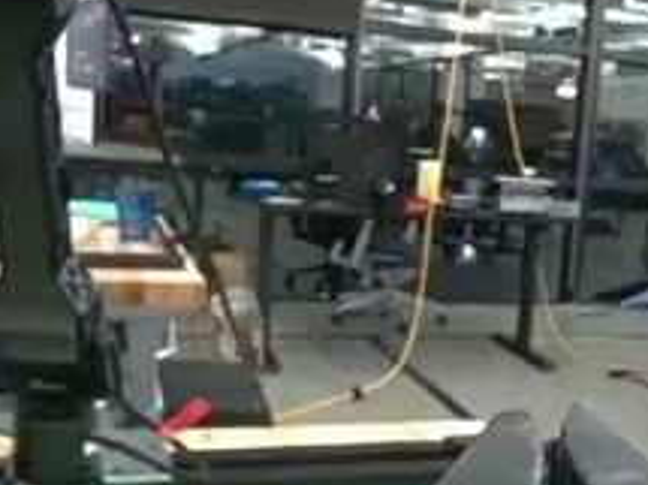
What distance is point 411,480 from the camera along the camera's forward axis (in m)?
0.792

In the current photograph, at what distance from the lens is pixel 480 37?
5095mm

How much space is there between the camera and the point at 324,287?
16.025ft

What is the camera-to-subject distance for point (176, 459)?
2.601 feet

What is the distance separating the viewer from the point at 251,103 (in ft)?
16.014

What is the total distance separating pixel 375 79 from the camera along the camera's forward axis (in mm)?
5007
